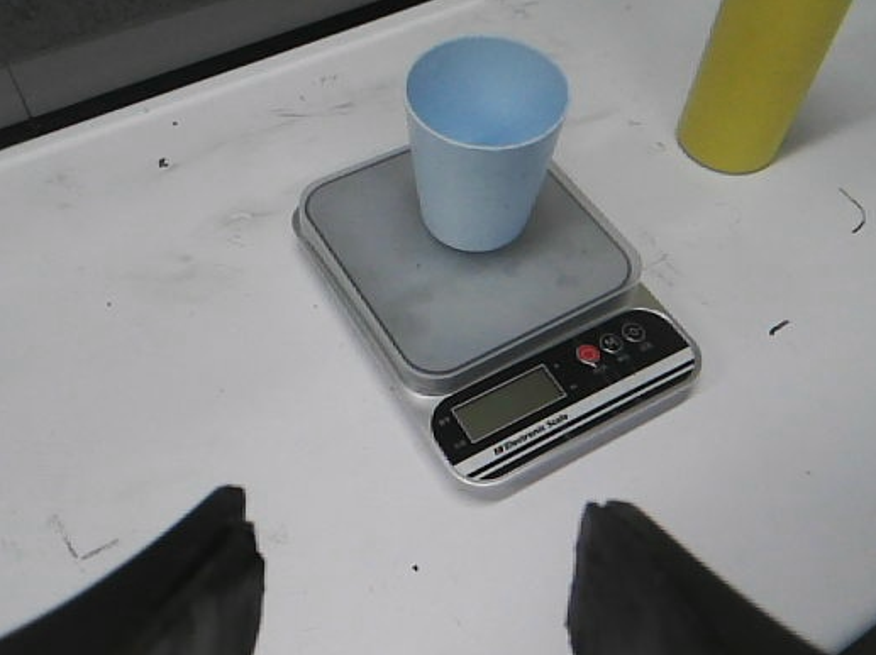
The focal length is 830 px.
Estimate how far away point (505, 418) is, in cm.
39.6
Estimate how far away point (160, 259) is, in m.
0.471
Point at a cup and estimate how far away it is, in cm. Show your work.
Pixel: (488, 95)
Endpoints: (487, 36), (487, 249)
Size in the image = 249 - 36 = 213 px
Real size: about 10.1 cm
Distance from the camera = focal length * real size / size in the image = 830 * 10.1 / 213 = 39.4 cm
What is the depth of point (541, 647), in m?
0.358
